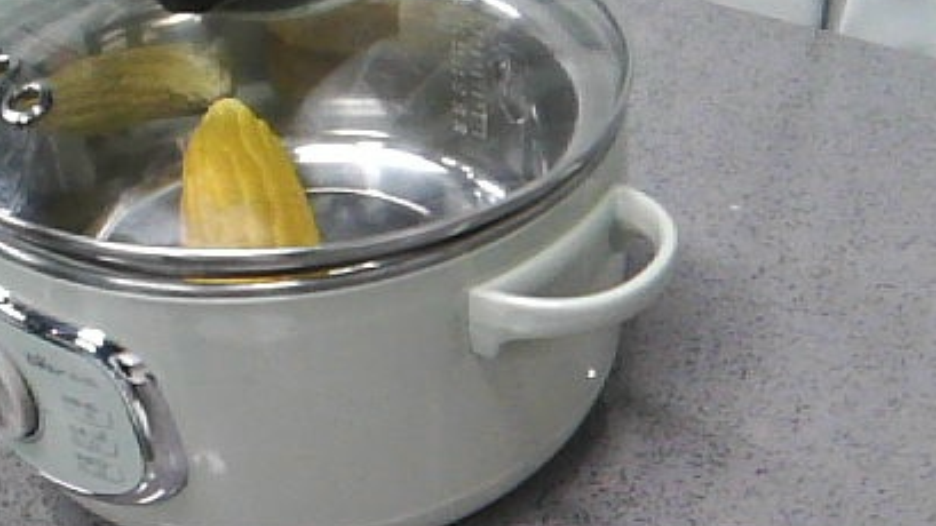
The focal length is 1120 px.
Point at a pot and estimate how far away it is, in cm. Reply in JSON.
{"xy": [337, 396], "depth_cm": 32.9}
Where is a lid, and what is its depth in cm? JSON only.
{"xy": [394, 49], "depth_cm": 46.6}
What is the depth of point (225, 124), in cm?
44.5
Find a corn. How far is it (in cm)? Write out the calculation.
Location: (246, 202)
Edge pixels: (184, 173), (296, 173)
Apparent size = 296 − 184 = 112 px
Actual size ≈ 4.2 cm
Depth = focal length × actual size ÷ apparent size = 1120 × 4.2 ÷ 112 = 42.0 cm
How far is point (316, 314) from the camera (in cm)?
30.8
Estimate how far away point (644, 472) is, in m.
0.434
